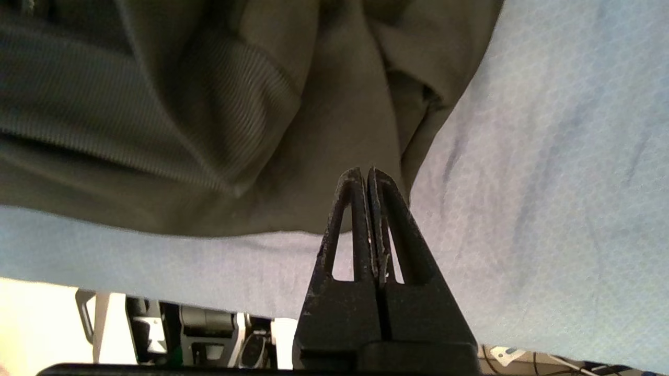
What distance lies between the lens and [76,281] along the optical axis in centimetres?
33.5

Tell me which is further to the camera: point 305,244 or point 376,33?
point 305,244

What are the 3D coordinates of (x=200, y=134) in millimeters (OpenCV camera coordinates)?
(-63, -25, 156)

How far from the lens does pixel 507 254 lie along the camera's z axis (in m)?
0.28

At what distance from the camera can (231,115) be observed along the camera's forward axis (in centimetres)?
16.4

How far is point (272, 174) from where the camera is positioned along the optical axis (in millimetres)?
235

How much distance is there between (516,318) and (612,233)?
108 mm

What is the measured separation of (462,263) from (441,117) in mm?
133

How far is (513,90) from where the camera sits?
23.8 centimetres

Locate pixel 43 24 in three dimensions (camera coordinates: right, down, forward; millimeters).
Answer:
(-138, -78, 157)

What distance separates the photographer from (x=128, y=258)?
0.31 metres

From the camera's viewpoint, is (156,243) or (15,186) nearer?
(15,186)

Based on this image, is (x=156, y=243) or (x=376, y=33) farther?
(x=156, y=243)

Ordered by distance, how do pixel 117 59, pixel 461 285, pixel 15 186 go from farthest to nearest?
1. pixel 461 285
2. pixel 15 186
3. pixel 117 59

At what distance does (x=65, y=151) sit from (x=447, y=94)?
228mm

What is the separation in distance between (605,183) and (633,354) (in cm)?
20.2

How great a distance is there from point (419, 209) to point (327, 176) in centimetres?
9.0

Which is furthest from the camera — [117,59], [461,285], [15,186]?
[461,285]

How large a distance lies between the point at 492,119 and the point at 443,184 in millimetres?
59

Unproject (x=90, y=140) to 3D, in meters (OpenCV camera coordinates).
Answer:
(-0.127, -0.026, 0.173)

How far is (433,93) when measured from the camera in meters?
0.22

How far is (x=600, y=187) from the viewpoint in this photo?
0.26 metres

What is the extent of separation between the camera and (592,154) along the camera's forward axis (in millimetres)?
249
